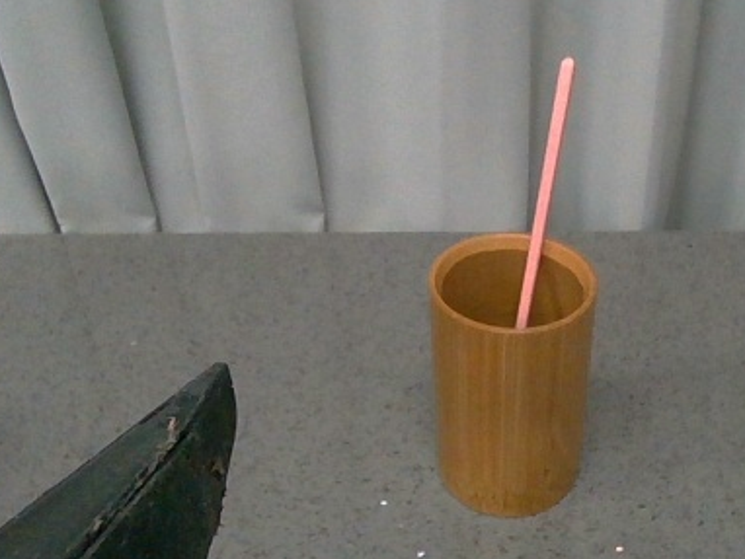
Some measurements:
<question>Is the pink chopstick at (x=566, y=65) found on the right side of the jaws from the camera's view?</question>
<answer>yes</answer>
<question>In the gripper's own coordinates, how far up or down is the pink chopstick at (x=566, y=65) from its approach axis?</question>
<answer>down by 2.6in</answer>
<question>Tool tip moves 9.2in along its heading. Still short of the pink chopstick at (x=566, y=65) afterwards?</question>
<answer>yes</answer>
